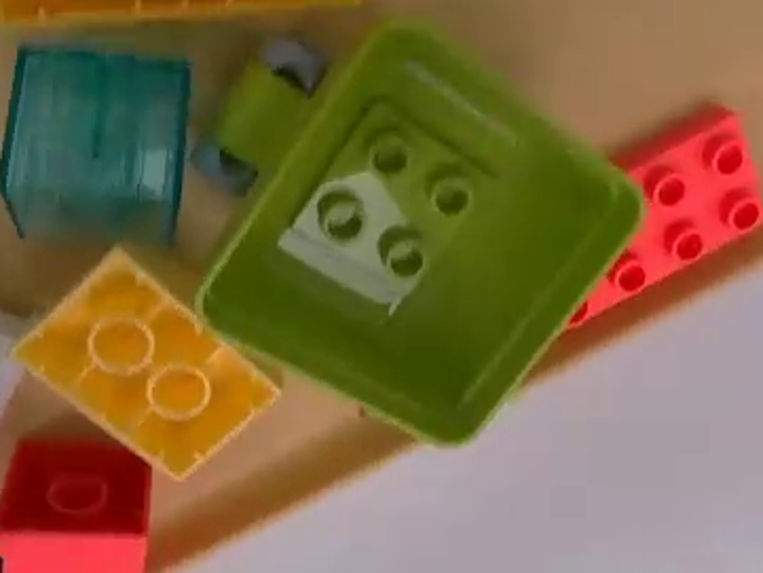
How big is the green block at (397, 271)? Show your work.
Real span ~ 6.4 cm
Opposite edges: (320, 380), (519, 101)
Span in pixels = sqrt((519 - 320)**2 + (380 - 101)**2) = 343 px
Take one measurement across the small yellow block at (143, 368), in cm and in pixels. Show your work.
Real span ~ 4.6 cm
Opposite edges: (66, 301), (227, 441)
Span in pixels = sqrt((227 - 66)**2 + (441 - 301)**2) = 213 px
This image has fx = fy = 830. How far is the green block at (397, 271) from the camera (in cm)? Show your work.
Distance = focal length * real span / span in pixels = 830 * 6.4 / 343 = 15.5 cm
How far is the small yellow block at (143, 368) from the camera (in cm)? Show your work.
Distance = focal length * real span / span in pixels = 830 * 4.6 / 213 = 17.9 cm
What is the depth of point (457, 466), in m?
0.229
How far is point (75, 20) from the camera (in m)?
0.145
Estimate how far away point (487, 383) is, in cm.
17.0
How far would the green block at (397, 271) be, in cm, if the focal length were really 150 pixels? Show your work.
Distance = focal length * real span / span in pixels = 150 * 6.4 / 343 = 2.8 cm
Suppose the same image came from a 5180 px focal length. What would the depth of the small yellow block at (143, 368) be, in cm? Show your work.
Distance = focal length * real span / span in pixels = 5180 * 4.6 / 213 = 111.9 cm
